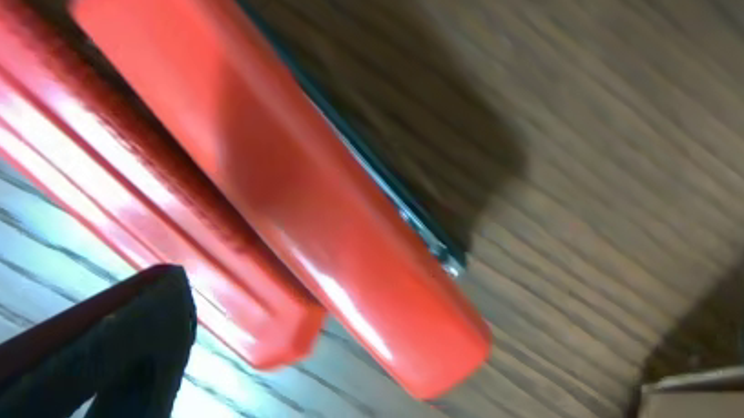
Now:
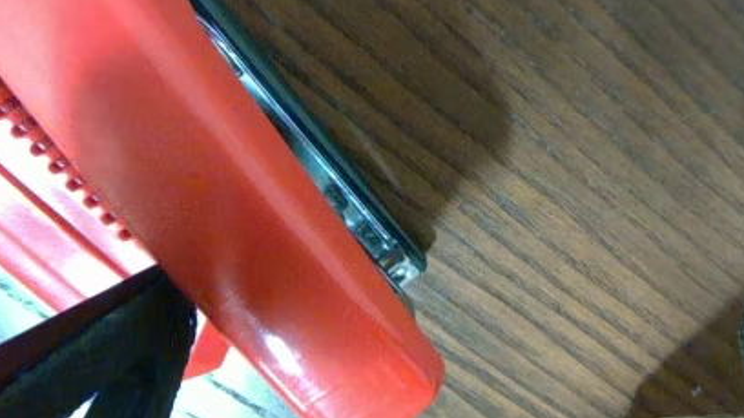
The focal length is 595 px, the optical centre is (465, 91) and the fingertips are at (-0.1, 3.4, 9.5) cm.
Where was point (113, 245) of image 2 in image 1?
[233, 256]
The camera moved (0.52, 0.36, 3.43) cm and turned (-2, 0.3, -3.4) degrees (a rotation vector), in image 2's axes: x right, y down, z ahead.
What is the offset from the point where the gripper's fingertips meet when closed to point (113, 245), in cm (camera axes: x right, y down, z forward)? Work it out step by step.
Match in image 1: (233, 256)
Lens distortion: small
With the camera's turn undone = (233, 256) rotated by (2, -0.3, 3.4) degrees = (223, 220)
Parallax in x = 223 - 113 = 110 px
Pixels from centre = 223 - 465 = -242 px
Depth = (focal length · move right - pixels from centre · move ahead) / parallax = (595 · 0.52 - (-242) · 3.43) / 110 = (309.4 - (-830.06)) / 110 = 1139.46 / 110 = 10.4 cm
Right of the camera = (x - centre x) · depth / focal length = (113 - 465) · 10.4 / 595 = -6.2 cm
Down from the camera = (y - centre y) · depth / focal length = (245 - 91) · 10.4 / 595 = 2.7 cm
Offset = (right, down, depth) - fingertips = (-6.2, 2.7, 10.4) - (-0.1, 3.4, 9.5) = (-6.1, -0.7, 0.9) cm
Between the fingers? no
